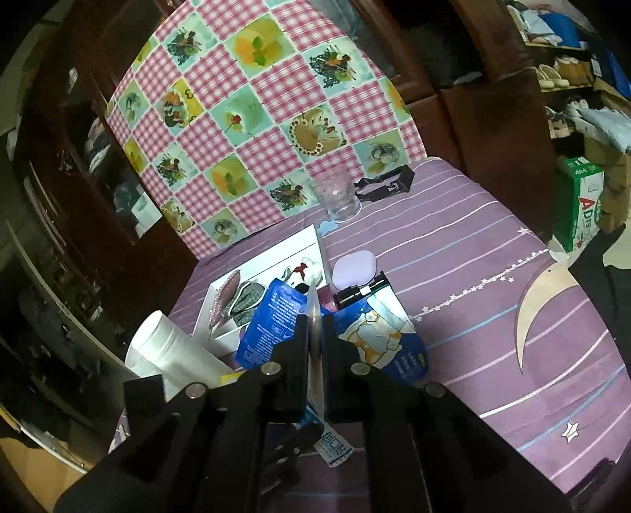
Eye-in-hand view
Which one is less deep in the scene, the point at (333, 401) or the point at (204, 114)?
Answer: point at (333, 401)
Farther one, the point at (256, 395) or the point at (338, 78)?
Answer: point at (338, 78)
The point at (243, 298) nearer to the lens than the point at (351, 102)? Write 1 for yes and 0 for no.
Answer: 1
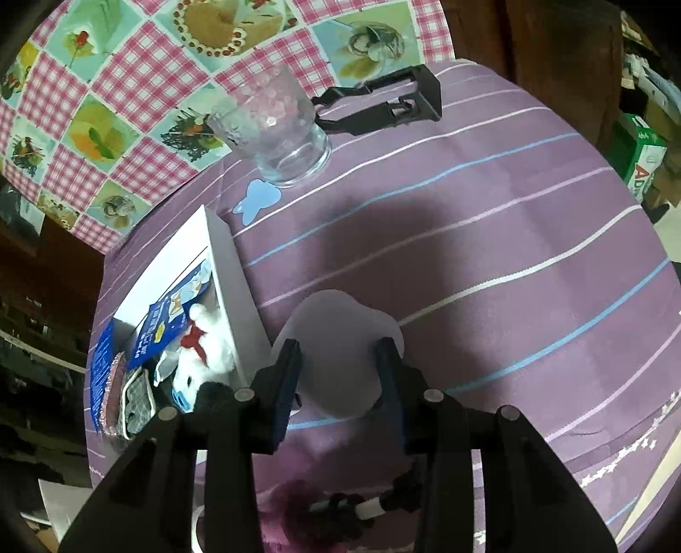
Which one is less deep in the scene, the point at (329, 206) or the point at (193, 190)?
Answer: point at (329, 206)
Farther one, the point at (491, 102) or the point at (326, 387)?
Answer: point at (491, 102)
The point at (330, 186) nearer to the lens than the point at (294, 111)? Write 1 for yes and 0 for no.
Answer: 0
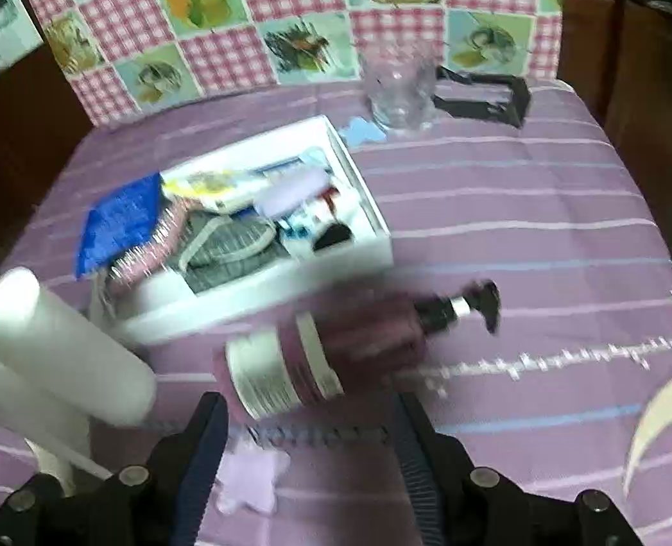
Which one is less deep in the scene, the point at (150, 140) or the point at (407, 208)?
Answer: point at (407, 208)
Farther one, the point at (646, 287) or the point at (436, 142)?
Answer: point at (436, 142)
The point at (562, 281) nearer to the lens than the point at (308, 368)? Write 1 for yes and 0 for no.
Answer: 0
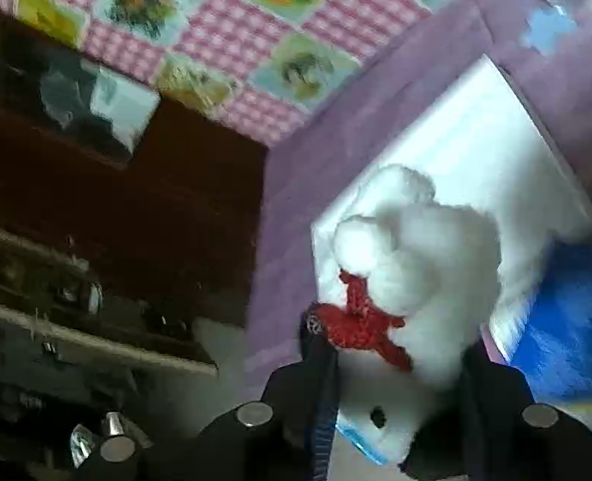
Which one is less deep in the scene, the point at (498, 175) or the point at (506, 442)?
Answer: point at (506, 442)
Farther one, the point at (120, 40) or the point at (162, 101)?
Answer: point at (162, 101)
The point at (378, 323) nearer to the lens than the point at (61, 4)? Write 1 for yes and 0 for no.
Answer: 1
